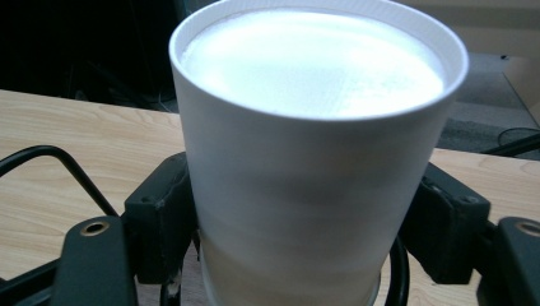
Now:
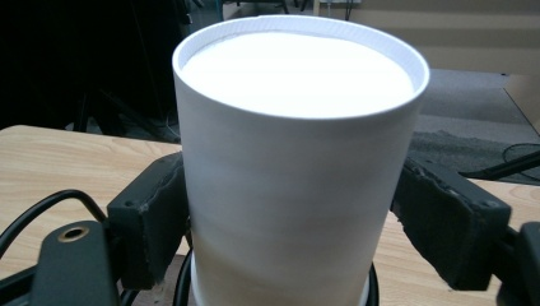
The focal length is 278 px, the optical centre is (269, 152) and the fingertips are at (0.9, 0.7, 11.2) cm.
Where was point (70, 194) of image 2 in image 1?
[46, 151]
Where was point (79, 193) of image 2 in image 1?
[58, 150]
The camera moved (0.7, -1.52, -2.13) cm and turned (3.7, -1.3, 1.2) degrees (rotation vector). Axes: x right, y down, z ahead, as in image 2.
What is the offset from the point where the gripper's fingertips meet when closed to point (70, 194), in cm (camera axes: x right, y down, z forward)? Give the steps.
Match in image 1: (46, 151)
Lens distortion: small
Without the rotation = (46, 151) rotated by (-3.7, 1.3, -1.2) degrees = (56, 173)
Disparity in y = 173 - 194 = -21 px
Pixels from centre = 173 - 152 = 21 px
Depth = (focal length * move down - pixels from centre * move ahead) / disparity = (278 * (-1.52) - 21 * (-2.13)) / (-21) = (-422.56 - (-44.73)) / (-21) = -377.83 / (-21) = 18.0 cm
Right of the camera = (x - centre x) * depth / focal length = (70 - 269) * 18.0 / 278 = -12.9 cm
Down from the camera = (y - centre y) * depth / focal length = (194 - 152) * 18.0 / 278 = 2.7 cm
Offset = (right, down, depth) - fingertips = (-12.9, 2.7, 18.0) - (0.9, 0.7, 11.2) = (-13.8, 2.0, 6.8) cm
Between the fingers? no
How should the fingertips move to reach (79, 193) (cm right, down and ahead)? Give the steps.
Match in image 1: (58, 150)
Lens distortion: small
Without the rotation = (58, 150) rotated by (-3.7, 1.3, -1.2) degrees = (68, 172)
Disparity in y = 172 - 193 = -21 px
Pixels from centre = 172 - 152 = 20 px
Depth = (focal length * move down - pixels from centre * move ahead) / disparity = (278 * (-1.52) - 20 * (-2.13)) / (-21) = (-422.56 - (-42.6)) / (-21) = -379.96 / (-21) = 18.1 cm
Right of the camera = (x - centre x) * depth / focal length = (79 - 269) * 18.1 / 278 = -12.4 cm
Down from the camera = (y - centre y) * depth / focal length = (193 - 152) * 18.1 / 278 = 2.7 cm
Offset = (right, down, depth) - fingertips = (-12.4, 2.7, 18.1) - (0.9, 0.7, 11.2) = (-13.3, 2.0, 6.9) cm
Between the fingers? no
